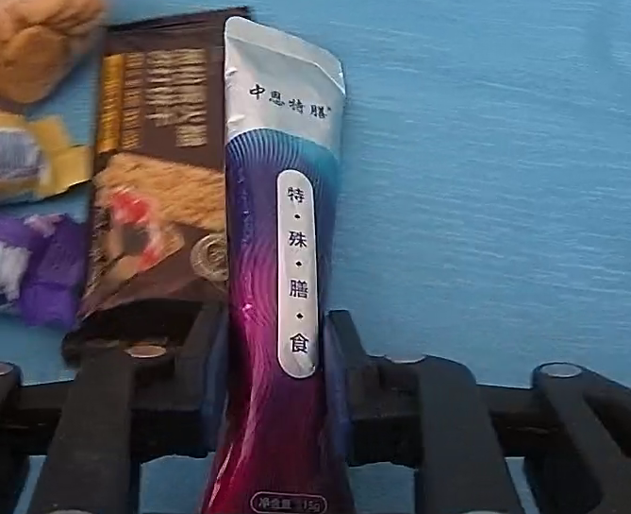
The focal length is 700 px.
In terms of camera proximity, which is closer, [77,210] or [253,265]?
[253,265]

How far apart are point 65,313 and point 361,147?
9.9 cm

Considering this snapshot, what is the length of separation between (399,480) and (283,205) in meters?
0.07

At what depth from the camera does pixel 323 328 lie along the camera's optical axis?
0.14 metres

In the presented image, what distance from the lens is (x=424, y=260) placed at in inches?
7.49

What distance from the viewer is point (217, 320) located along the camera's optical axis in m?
0.12

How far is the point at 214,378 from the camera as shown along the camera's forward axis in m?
0.11

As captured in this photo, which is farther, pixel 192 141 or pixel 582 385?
pixel 192 141

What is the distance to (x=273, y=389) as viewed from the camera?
0.13 m

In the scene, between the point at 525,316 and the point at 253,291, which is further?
the point at 525,316

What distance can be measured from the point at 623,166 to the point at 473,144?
49 mm

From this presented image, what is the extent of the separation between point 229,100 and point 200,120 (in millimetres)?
17

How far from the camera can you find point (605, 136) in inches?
8.16

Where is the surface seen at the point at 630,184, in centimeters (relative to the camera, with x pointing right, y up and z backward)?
(9.6, 1.9, -19.8)

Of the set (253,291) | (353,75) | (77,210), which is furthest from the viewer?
(353,75)

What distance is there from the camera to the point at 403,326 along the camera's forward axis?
7.12 inches

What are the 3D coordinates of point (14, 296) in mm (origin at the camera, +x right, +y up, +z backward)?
(-79, -12, -174)

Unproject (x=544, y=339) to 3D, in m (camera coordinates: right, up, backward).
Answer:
(0.059, -0.022, -0.176)

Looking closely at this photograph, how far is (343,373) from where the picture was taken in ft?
0.34

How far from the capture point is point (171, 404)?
93mm

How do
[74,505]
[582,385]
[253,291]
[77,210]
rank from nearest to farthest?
[74,505] → [582,385] → [253,291] → [77,210]

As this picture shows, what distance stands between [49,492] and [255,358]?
0.07 metres

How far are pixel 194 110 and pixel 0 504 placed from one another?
0.474ft
